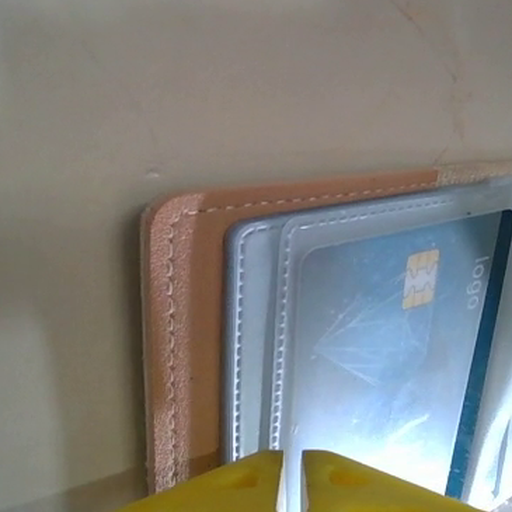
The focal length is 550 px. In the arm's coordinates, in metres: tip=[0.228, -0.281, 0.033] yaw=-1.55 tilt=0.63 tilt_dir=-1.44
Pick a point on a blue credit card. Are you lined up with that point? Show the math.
Blue credit card: pixel (396, 344)
Spot straight below the gripper: (267, 453)
Offset right in the image ≈ 0.032 m
Offset up in the image ≈ 0.010 m
Image right, in the arm's axes = (cos(yaw), sin(yaw)) = (cos(-1.55), sin(-1.55)) = (0.021, -1.000)
Image up, in the arm's axes = (-sin(yaw), cos(yaw)) = (1.000, 0.021)
Move = offset right × image right + offset up × image up = 0.032 × (0.021, -1.000) + 0.010 × (1.000, 0.021) = (0.011, -0.032) m
Goal = tip + move = (0.228, -0.281) + (0.011, -0.032) = (0.239, -0.313) m
Distance to move = √(0.011² + (-0.032)²) = 0.034 m
Lined up (within 0.02 m)? 0.034 ≥ 0.02, so no
